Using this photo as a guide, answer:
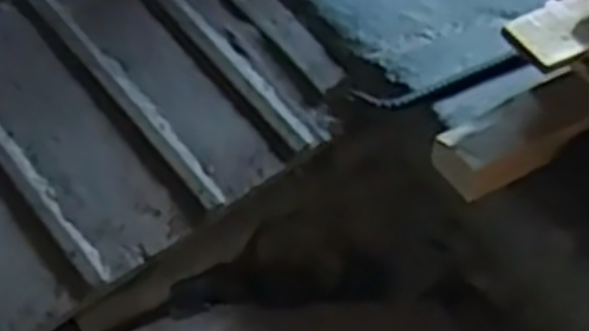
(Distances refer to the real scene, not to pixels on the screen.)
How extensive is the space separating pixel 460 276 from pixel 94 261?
1.948ft

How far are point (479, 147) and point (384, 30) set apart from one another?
0.409m

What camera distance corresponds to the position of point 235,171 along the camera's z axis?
1741 millimetres

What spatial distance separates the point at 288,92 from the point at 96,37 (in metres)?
0.419

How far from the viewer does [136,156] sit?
1795 millimetres

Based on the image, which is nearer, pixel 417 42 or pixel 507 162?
pixel 507 162

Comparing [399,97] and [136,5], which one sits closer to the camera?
[399,97]

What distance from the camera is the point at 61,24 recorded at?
2035 mm

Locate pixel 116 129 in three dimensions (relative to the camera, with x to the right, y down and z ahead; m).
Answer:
(-0.305, -0.062, 1.849)

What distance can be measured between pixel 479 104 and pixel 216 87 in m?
0.464

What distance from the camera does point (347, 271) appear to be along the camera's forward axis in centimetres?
177.8

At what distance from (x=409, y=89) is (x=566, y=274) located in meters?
0.379

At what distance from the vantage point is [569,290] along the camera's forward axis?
1552 millimetres

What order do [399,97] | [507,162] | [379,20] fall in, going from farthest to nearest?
[379,20] → [399,97] → [507,162]

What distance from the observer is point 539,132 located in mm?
1568

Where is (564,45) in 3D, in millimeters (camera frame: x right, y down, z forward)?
(347, -154, 1416)

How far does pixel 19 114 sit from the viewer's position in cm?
191.9

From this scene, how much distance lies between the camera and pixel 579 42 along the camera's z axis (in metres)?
1.432

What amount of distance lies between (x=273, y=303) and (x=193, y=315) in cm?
13.3

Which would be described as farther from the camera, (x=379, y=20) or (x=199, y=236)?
(x=379, y=20)

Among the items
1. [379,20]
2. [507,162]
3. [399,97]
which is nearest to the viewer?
[507,162]

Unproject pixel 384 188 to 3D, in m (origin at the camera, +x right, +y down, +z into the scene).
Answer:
(0.145, 0.037, 1.774)

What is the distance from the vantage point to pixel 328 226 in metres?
1.775
